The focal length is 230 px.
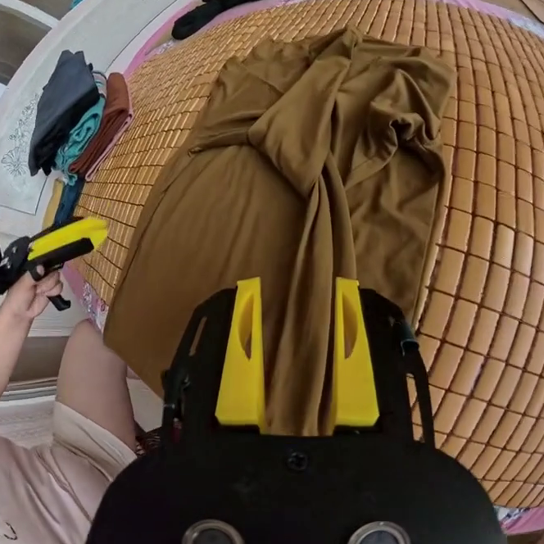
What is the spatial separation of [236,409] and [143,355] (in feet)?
1.062

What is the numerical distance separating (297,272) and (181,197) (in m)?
0.216

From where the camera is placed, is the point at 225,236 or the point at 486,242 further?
the point at 225,236

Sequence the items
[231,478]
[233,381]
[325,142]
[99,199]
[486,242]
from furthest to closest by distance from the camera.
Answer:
[99,199], [325,142], [486,242], [233,381], [231,478]

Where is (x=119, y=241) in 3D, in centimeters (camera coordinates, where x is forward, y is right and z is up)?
(39.5, -29.8, 6.1)

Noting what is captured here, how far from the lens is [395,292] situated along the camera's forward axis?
178 mm

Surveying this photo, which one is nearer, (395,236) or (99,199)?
(395,236)

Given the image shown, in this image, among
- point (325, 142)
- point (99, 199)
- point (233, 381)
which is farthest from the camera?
point (99, 199)

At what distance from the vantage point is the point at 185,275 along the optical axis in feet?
0.932

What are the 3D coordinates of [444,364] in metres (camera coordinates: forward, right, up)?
(0.153, 0.147, -0.079)

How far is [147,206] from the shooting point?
35.1 centimetres

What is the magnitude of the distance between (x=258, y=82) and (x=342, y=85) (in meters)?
0.147

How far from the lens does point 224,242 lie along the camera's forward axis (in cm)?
26.4

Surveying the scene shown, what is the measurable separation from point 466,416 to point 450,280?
12.7 centimetres

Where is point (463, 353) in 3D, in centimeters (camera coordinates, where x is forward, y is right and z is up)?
(14.6, 16.2, -6.9)

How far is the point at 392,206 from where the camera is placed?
19.0 cm

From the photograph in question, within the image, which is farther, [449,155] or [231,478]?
[449,155]

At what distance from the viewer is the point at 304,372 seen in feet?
0.639

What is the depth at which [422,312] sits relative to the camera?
17.1 centimetres

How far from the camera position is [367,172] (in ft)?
0.685

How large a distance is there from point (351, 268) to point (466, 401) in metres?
0.164

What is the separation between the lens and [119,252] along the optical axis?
0.387m

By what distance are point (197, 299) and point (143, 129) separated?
1.557 feet
